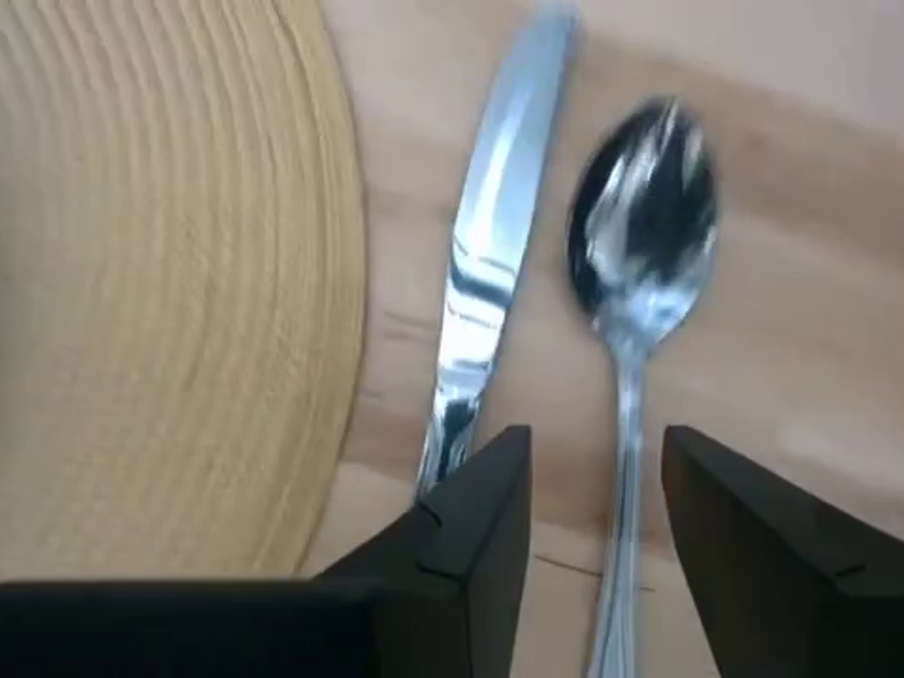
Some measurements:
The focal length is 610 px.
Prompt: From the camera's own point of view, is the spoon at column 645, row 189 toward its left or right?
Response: right

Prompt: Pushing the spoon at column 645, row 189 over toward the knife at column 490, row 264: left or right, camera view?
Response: left

